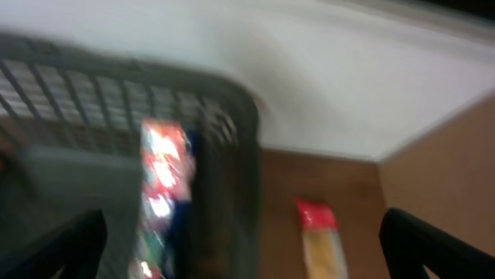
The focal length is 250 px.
- Is the container at 77,85 sitting left or right of the red packet in the photo?
- left
- To get the red packet to the container at 77,85, which way does it have to go in the frame: down or up?
- up
- Moving the gripper 110 mm ahead, are its fingertips carried past the red packet? Reply YES or NO.
- NO
